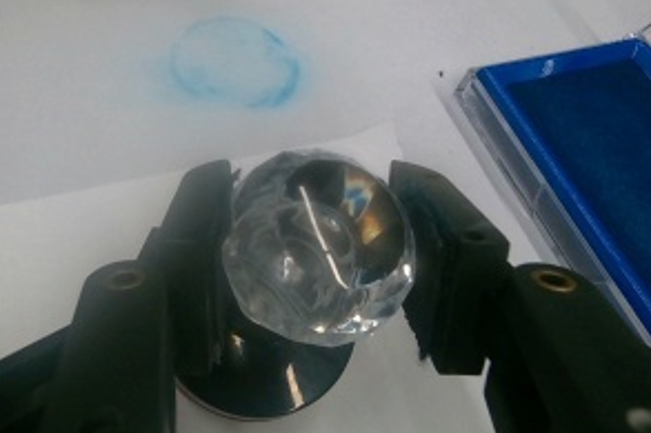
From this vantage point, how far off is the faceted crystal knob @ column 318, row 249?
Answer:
~8.7 centimeters
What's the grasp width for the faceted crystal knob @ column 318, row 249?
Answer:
~3.3 centimeters
